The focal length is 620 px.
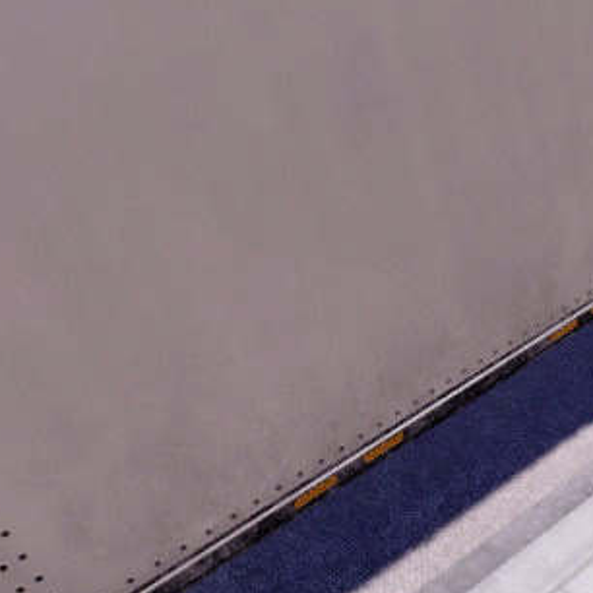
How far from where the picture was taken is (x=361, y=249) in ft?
9.54

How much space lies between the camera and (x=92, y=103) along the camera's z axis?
92.6 inches

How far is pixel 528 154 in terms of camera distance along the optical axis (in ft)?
10.7

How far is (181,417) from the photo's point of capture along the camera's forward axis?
267 centimetres

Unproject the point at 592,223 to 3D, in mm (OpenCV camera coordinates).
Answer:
(1809, -447, 3589)

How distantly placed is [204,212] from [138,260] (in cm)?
31

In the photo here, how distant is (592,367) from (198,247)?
4.24 metres

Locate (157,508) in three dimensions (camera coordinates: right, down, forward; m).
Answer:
(-0.56, 0.91, 2.69)

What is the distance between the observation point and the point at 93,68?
7.67 feet

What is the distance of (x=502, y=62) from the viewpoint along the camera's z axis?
308 cm

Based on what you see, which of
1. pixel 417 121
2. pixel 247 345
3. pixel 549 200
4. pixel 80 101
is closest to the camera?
pixel 80 101

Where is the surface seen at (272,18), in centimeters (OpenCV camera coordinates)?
(-6, -104, 256)

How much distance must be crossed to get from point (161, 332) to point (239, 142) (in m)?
0.80

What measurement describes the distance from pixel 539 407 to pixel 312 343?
2.99 meters

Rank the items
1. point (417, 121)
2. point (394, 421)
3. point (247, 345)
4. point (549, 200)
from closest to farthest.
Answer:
point (247, 345), point (417, 121), point (394, 421), point (549, 200)

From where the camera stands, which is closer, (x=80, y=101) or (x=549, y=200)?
(x=80, y=101)

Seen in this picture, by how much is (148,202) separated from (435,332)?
1.53 metres

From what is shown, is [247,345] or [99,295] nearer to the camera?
[99,295]

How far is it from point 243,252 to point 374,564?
237cm

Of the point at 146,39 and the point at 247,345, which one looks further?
the point at 247,345

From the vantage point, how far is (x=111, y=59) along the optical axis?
2.36 meters

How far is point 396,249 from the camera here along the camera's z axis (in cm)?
299

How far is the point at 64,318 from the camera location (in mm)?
2424
